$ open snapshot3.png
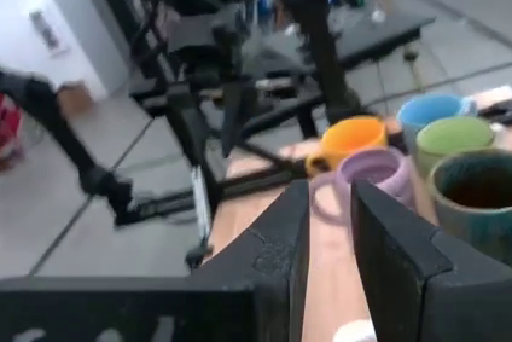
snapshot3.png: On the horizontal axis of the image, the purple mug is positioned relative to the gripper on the right.
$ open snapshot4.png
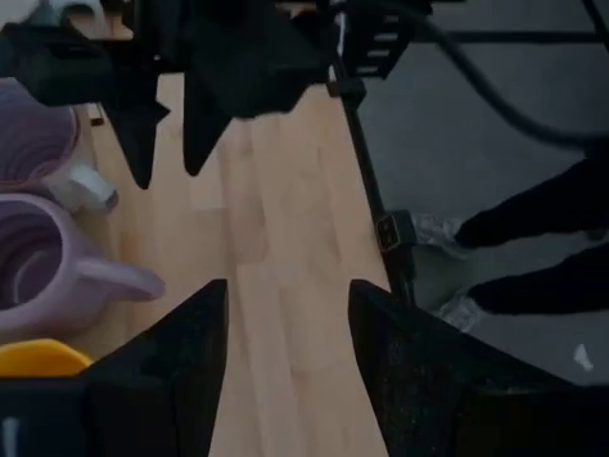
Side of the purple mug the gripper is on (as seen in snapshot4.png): right
